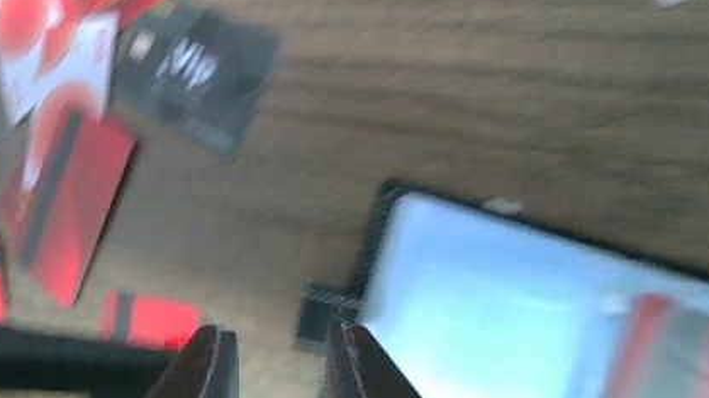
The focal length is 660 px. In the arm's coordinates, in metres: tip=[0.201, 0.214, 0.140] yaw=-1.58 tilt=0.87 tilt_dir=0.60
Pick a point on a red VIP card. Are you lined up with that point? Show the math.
Red VIP card: at (66, 204)
Spot straight below the gripper: (513, 327)
Gap right in the image ≈ -0.205 m
Gap up in the image ≈ 0.050 m
Image right, in the arm's axes = (cos(yaw), sin(yaw)) = (cos(-1.58), sin(-1.58)) = (-0.009, -1.000)
Image up, in the arm's axes = (-sin(yaw), cos(yaw)) = (1.000, -0.009)
Move = gap right × image right + gap up × image up = -0.205 × (-0.009, -1.000) + 0.050 × (1.000, -0.009) = (0.052, 0.205) m
Target = tip + move = (0.201, 0.214) + (0.052, 0.205) = (0.253, 0.419) m
Length of the move = √(0.052² + 0.205²) = 0.211 m
Lined up (within 0.02 m)? 0.211 ≥ 0.02, so no
